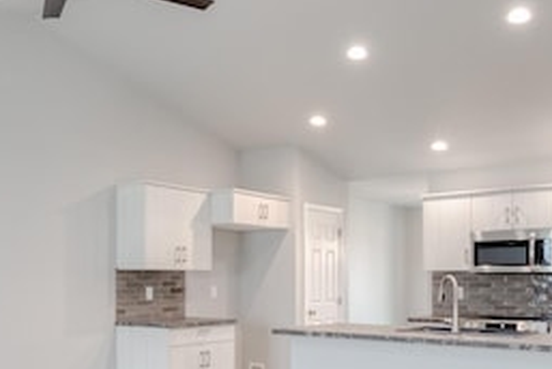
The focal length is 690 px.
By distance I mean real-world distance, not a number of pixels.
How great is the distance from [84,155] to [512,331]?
142 inches

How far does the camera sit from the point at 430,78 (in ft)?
18.8

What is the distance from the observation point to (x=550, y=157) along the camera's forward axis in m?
7.22

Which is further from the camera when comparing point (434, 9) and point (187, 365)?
point (187, 365)

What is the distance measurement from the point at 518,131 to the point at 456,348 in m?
2.73

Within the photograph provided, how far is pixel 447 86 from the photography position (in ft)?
19.1

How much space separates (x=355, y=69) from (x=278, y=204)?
1.90 m

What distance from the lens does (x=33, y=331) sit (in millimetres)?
5188

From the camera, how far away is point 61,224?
18.2ft

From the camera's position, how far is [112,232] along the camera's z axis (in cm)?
600

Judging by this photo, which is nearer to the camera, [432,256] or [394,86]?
[394,86]

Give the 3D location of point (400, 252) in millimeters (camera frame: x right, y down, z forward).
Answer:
(1839, 1067, 10756)

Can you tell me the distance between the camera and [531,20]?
485 centimetres

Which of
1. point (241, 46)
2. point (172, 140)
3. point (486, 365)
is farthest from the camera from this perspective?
point (172, 140)

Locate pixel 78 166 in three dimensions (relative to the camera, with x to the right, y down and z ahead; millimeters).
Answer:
(-1689, -151, 5771)

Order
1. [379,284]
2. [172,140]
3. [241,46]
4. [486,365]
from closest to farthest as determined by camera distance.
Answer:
[486,365] → [241,46] → [172,140] → [379,284]

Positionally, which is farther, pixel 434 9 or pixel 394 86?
pixel 394 86

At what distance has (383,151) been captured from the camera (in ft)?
24.1

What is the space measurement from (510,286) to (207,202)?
338 centimetres

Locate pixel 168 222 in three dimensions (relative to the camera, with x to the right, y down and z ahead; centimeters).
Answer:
(-97, 34, 612)

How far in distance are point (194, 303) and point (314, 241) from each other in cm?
156

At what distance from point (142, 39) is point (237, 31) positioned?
83 centimetres

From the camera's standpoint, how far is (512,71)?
550 centimetres
